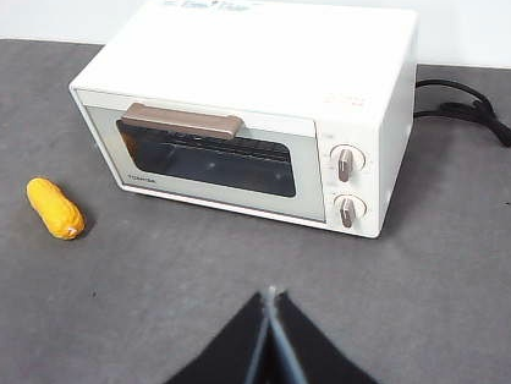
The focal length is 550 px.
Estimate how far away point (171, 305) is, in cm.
65.0
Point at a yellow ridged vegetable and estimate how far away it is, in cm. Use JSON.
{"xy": [59, 213], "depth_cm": 71.8}
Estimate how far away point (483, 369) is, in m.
0.556
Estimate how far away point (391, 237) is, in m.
0.679
